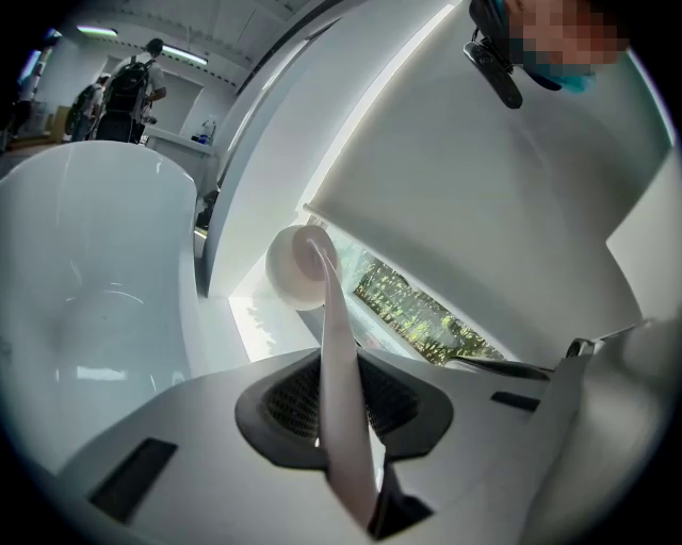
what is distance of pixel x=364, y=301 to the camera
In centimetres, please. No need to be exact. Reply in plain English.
Along the camera's viewing axis, pixel x=364, y=301 is 80 cm out.

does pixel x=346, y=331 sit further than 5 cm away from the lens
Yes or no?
yes

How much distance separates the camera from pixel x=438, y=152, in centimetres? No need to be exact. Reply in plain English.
The z-distance from the camera to pixel x=438, y=152 is 22 cm.

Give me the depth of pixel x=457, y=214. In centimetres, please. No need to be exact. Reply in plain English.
In this image, the depth of pixel x=457, y=214 is roughly 21 cm.

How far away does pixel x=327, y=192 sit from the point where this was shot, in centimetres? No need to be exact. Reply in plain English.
Pixel x=327, y=192 is at a depth of 36 cm.

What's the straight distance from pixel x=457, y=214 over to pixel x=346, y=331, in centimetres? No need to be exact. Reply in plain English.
The distance of pixel x=457, y=214 from pixel x=346, y=331 is about 24 cm.

